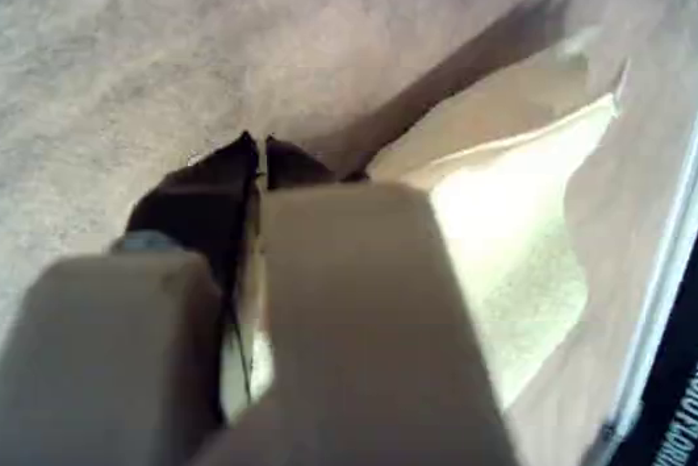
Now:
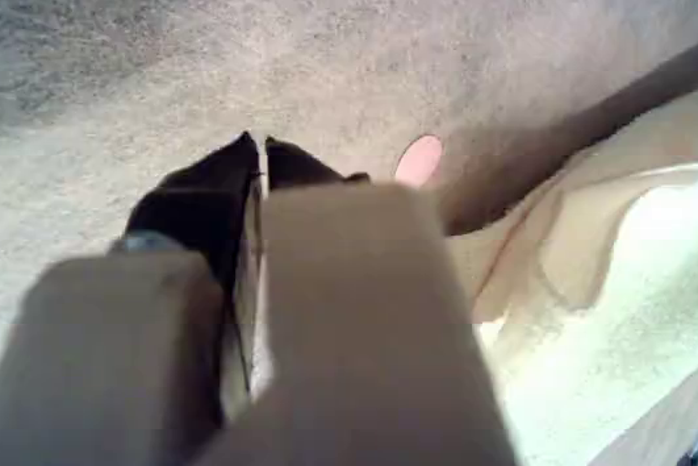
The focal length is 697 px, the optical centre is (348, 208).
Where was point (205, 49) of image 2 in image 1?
out of view
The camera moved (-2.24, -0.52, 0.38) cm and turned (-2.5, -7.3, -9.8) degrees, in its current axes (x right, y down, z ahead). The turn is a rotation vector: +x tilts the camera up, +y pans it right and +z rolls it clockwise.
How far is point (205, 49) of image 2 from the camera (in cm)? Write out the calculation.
In image 1: out of view, so can't triangulate
Depth ≈ 8.5 cm
